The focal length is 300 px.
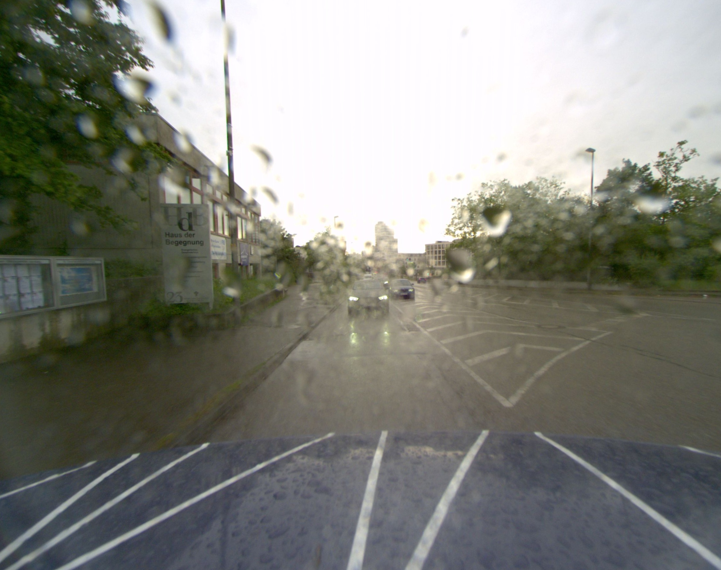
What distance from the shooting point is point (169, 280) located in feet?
31.0

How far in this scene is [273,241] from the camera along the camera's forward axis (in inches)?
1568

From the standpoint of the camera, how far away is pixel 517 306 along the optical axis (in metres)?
13.8

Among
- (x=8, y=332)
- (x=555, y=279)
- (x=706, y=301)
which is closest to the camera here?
(x=8, y=332)

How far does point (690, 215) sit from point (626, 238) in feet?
15.7

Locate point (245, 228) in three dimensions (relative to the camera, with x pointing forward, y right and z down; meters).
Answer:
(21.83, -7.95, -3.99)

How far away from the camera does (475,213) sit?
1676 inches

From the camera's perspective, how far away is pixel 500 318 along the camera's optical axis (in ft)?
34.0

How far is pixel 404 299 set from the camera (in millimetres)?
20948

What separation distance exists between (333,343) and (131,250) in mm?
7834

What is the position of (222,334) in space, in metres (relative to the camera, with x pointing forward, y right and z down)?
(9.08, -3.94, 1.44)

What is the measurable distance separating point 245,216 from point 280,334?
14.2 metres

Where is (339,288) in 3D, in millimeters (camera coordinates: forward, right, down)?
(28000, -1808, 295)

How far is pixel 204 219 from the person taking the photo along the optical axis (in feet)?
31.0

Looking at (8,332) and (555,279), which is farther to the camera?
(555,279)

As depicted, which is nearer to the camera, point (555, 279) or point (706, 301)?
point (706, 301)

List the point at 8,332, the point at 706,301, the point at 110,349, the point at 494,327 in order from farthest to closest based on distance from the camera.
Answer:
the point at 706,301, the point at 494,327, the point at 110,349, the point at 8,332

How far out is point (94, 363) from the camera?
619 centimetres

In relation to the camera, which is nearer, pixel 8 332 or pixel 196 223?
pixel 8 332

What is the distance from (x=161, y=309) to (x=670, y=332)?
46.0ft

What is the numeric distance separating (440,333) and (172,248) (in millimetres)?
8226

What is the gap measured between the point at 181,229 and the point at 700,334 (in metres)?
14.1

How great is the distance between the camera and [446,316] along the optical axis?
11708 millimetres
